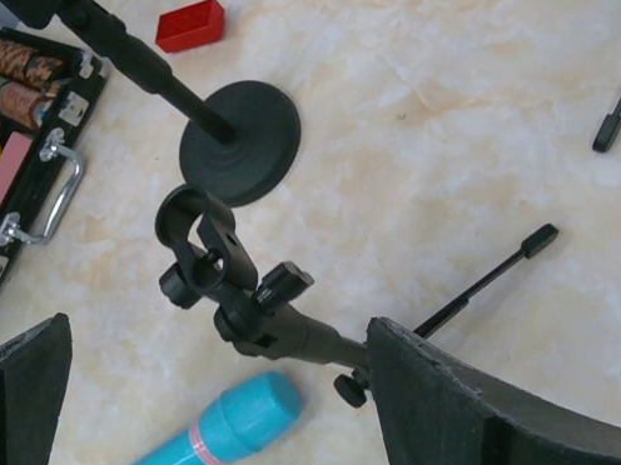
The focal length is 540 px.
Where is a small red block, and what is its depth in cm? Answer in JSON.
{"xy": [194, 24], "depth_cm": 49.6}
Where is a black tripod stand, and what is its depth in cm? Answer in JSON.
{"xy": [271, 331], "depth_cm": 20.7}
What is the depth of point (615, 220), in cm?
30.1
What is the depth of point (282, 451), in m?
0.37
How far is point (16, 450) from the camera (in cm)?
10.9
